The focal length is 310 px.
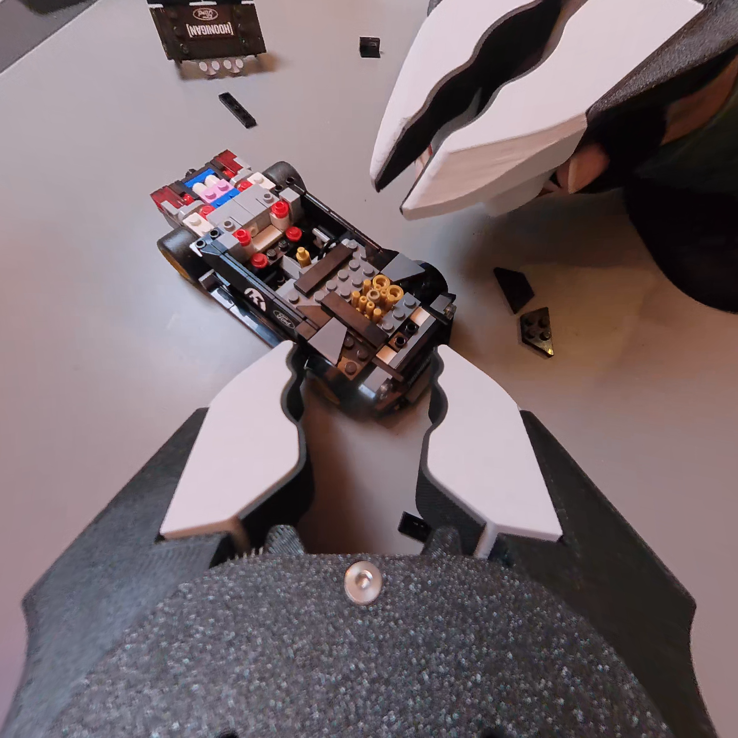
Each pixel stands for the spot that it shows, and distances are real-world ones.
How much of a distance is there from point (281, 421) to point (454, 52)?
0.414 feet

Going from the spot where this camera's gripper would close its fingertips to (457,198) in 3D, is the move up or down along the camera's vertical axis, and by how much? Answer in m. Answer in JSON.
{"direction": "up", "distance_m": 0.046}

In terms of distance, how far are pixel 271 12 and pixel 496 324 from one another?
313 mm

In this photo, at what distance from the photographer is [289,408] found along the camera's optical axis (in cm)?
9.5

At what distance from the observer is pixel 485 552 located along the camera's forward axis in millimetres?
64

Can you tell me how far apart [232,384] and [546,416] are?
15.0 centimetres

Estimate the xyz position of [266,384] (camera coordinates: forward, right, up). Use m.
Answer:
(0.098, -0.033, -0.005)

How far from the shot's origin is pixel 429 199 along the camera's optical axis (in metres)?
0.102

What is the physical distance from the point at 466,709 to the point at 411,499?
10.2cm

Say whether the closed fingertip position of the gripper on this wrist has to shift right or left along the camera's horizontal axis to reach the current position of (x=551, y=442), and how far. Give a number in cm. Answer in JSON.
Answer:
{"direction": "right", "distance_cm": 4.8}

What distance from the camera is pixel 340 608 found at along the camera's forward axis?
0.046m

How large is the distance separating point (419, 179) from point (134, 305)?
5.74 inches

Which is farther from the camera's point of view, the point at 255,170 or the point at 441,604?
the point at 255,170

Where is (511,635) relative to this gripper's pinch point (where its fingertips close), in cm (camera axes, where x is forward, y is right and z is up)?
(-10.0, 2.1, -4.7)

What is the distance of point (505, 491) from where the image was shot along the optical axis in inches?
2.67

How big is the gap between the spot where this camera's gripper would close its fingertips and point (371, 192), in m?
0.117

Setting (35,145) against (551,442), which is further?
(35,145)

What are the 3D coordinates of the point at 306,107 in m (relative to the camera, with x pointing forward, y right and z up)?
(0.218, -0.044, 0.184)

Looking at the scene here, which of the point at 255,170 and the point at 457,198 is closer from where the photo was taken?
the point at 457,198

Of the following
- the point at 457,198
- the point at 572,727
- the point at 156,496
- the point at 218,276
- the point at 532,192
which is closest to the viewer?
the point at 572,727

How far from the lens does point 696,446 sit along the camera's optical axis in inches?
6.44

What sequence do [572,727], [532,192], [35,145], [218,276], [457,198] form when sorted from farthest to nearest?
1. [35,145]
2. [218,276]
3. [532,192]
4. [457,198]
5. [572,727]

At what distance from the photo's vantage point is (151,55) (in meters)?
0.217

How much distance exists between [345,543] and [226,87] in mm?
295

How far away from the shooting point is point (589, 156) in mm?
111

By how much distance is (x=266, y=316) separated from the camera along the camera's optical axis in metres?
0.144

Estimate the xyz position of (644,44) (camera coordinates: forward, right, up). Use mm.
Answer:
(87, 77, 91)
